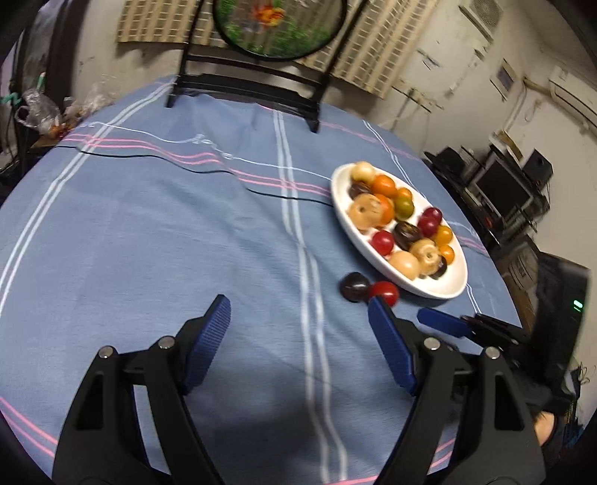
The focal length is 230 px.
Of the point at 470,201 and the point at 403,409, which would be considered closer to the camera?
the point at 403,409

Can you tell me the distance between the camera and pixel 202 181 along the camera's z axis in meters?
0.236

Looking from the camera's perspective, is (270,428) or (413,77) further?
(413,77)

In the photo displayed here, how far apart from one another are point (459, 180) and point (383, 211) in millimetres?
1279

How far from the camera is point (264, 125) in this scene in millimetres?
407

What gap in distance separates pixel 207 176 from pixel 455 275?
1.211ft

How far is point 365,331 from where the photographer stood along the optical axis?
198 mm

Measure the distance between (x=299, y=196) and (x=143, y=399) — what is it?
10.79 inches

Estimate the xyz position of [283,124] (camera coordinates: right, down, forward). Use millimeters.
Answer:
(-32, -246, 458)

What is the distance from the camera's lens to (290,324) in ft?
0.584

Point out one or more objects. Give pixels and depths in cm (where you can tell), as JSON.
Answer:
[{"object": "blue striped cloth", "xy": [168, 231], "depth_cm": 18.8}, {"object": "thin black cable", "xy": [199, 172]}]

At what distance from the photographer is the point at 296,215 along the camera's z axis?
27.1 cm

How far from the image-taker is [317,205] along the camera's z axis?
0.294 metres

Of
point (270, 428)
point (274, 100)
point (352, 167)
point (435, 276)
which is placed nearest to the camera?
point (270, 428)

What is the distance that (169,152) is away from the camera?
0.252 metres

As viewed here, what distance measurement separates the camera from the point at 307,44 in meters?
0.386

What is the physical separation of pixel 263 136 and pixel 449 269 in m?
0.381

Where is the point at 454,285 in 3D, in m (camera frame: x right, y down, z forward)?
(0.222, 0.068, 0.266)
